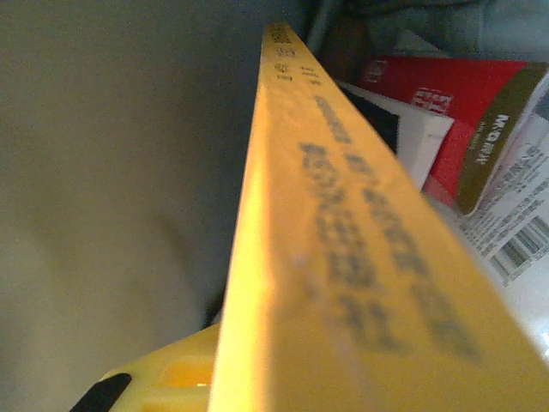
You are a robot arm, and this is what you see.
Prompt: How far away does pixel (x=392, y=40) sit from the point where this was shot?
Response: I'd say 259 mm.

Prompt: How far away does pixel (x=371, y=19) sit from the point where this was shot?
Response: I'd say 269 mm.

Prompt: How far away does pixel (x=380, y=69) sit from the point where this was shot?
Response: I'd say 257 mm.

Prompt: How far away does pixel (x=455, y=116) sit from the point where this was shot?
Response: I'd say 191 mm.

Prompt: How far away does pixel (x=368, y=33) sit from the point where this was shot?
Response: I'd say 277 mm.

Prompt: How far away does pixel (x=450, y=157) sit from the point where this was shot?
Response: I'd say 192 mm.

